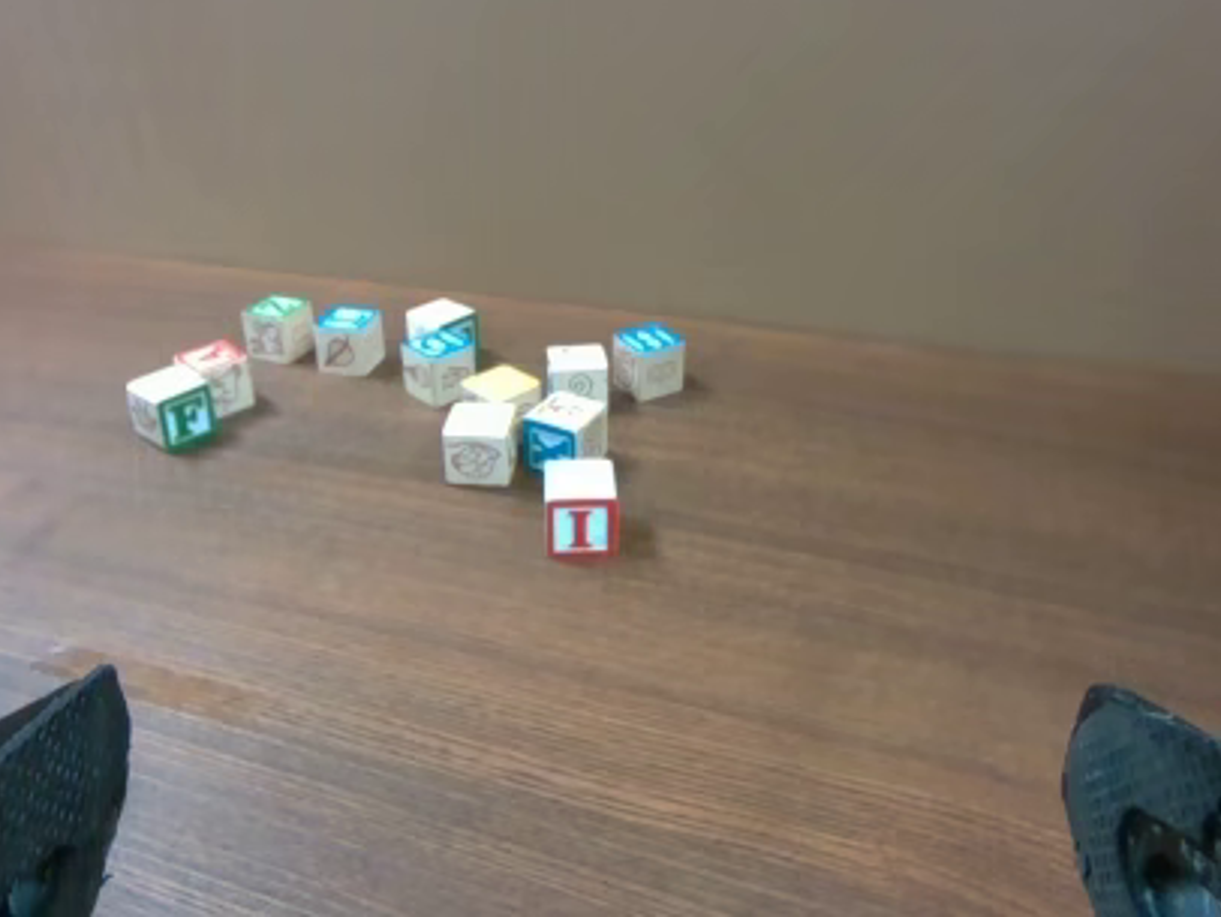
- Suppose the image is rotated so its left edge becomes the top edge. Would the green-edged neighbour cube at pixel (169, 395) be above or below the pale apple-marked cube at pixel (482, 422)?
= above
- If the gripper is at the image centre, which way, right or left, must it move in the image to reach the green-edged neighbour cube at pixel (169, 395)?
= left
